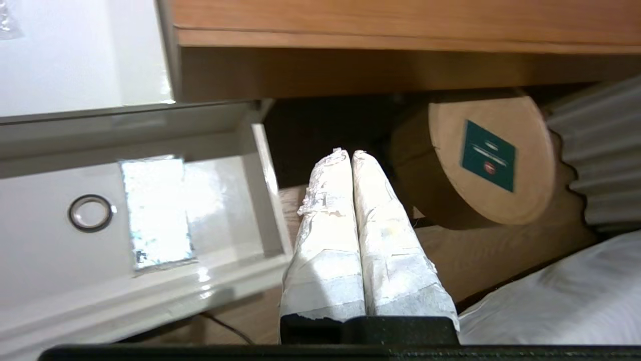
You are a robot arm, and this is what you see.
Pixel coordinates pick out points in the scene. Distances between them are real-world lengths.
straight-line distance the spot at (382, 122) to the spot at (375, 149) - 14.6 centimeters
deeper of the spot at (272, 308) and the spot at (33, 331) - the spot at (272, 308)
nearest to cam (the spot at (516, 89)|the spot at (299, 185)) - the spot at (516, 89)
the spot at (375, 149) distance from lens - 127.2 centimeters
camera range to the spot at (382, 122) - 134.3 centimeters
